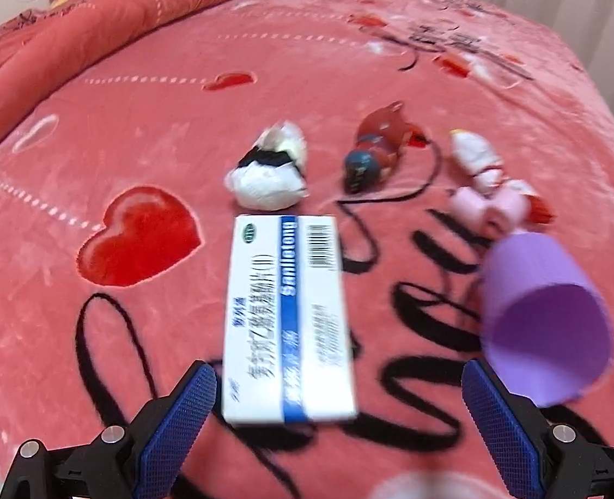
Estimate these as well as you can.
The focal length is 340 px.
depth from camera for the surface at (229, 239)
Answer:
20.3 centimeters.
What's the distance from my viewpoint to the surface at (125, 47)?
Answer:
51.6 centimeters.
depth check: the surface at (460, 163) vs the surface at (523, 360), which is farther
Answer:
The surface at (460, 163).
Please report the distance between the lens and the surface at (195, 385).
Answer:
9.7 centimeters.
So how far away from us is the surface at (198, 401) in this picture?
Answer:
9.6 centimeters.
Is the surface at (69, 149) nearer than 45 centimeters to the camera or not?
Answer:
Yes.
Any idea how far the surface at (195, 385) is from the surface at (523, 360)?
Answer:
15.4 centimeters.
